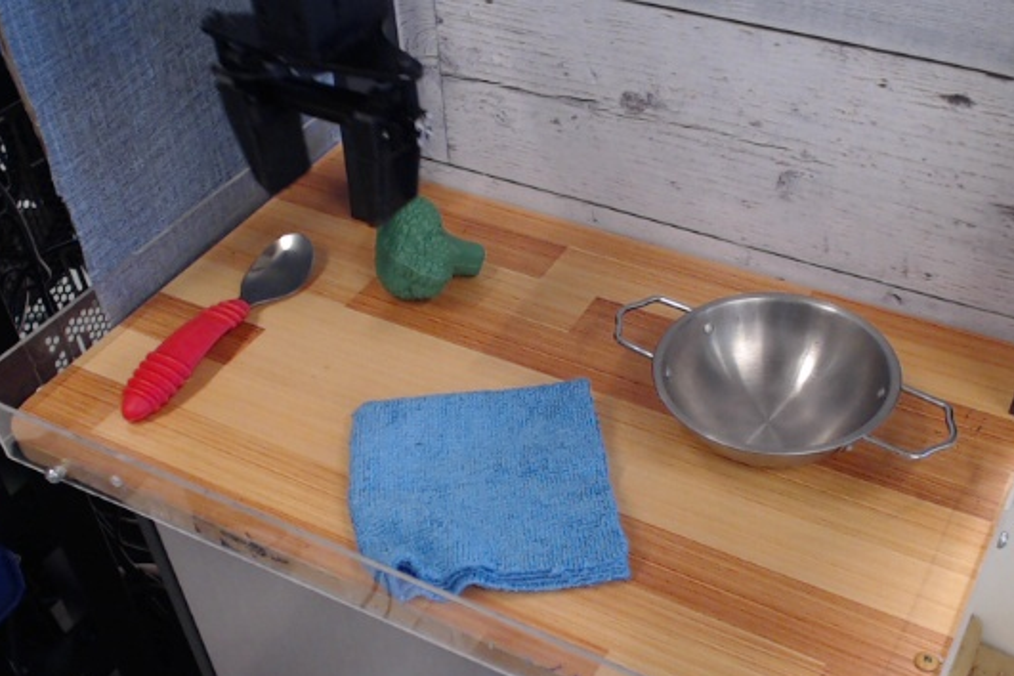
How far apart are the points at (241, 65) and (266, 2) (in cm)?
4.3
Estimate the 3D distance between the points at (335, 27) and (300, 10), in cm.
1.8
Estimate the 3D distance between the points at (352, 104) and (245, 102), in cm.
4.9
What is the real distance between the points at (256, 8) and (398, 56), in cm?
5.4
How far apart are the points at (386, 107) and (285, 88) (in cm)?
5.1
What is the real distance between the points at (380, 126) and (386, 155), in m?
0.01
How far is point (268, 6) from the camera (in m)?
0.42
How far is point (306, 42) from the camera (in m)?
0.42
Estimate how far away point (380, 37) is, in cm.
43.7
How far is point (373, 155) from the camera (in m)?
0.43
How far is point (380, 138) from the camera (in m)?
0.43
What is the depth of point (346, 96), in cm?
44.3
